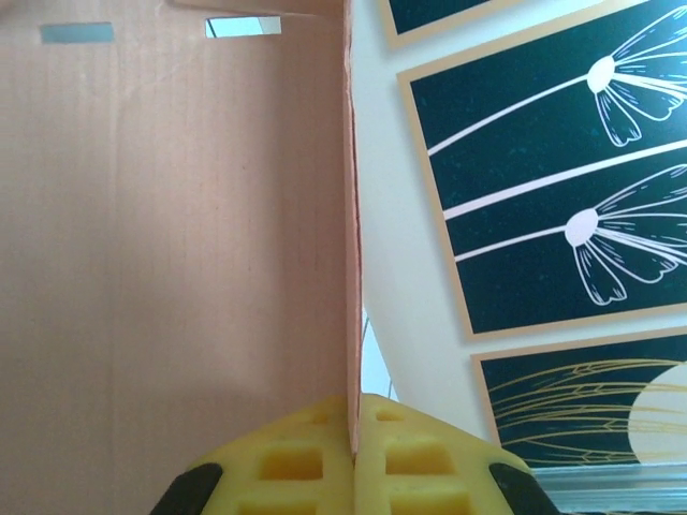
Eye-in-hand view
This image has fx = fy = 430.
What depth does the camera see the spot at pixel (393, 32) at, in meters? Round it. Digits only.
0.39
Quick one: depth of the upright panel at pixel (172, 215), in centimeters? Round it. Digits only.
13
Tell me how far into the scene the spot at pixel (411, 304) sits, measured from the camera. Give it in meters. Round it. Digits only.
0.52
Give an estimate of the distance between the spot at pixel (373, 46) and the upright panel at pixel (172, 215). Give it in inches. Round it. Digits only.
14
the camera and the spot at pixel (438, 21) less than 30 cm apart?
No.
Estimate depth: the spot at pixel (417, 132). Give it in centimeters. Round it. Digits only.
43
